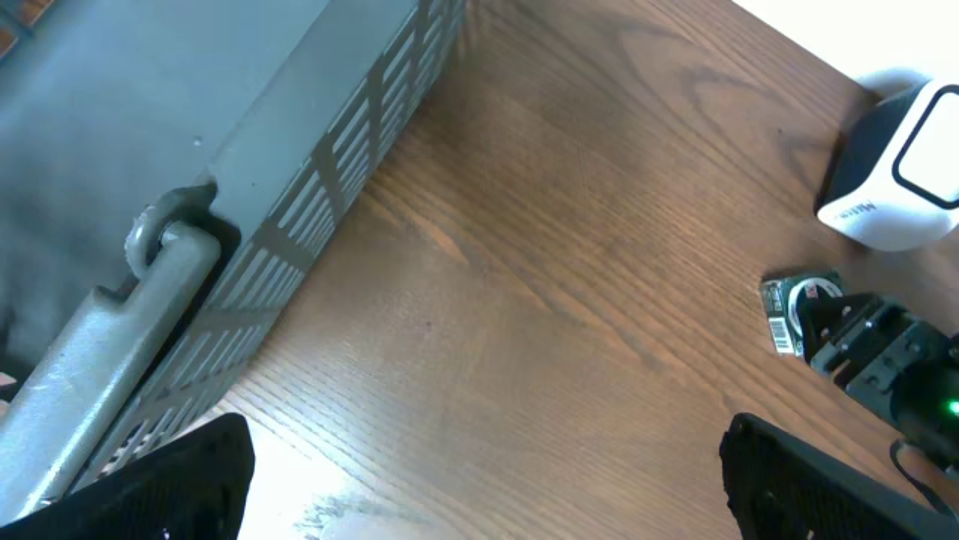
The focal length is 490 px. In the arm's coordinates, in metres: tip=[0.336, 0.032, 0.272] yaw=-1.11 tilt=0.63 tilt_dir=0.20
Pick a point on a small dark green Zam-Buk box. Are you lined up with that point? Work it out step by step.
Small dark green Zam-Buk box: pixel (787, 291)
Spot straight below the gripper: (410, 369)
Gap right in the image ≈ 0.309 m
Gap up in the image ≈ 0.068 m
Image right, in the arm's axes = (cos(yaw), sin(yaw)) = (cos(-1.11), sin(-1.11)) = (0.445, -0.896)
Image up, in the arm's axes = (-sin(yaw), cos(yaw)) = (0.896, 0.445)
Move = gap right · image right + gap up · image up = 0.309 · (0.445, -0.896) + 0.068 · (0.896, 0.445) = (0.198, -0.247) m
New position = tip + move = (0.336, 0.032) + (0.198, -0.247) = (0.534, -0.215) m
Length of the move = √(0.198² + (-0.247)²) = 0.317 m
Lined up (within 0.02 m)? 0.317 ≥ 0.02, so no
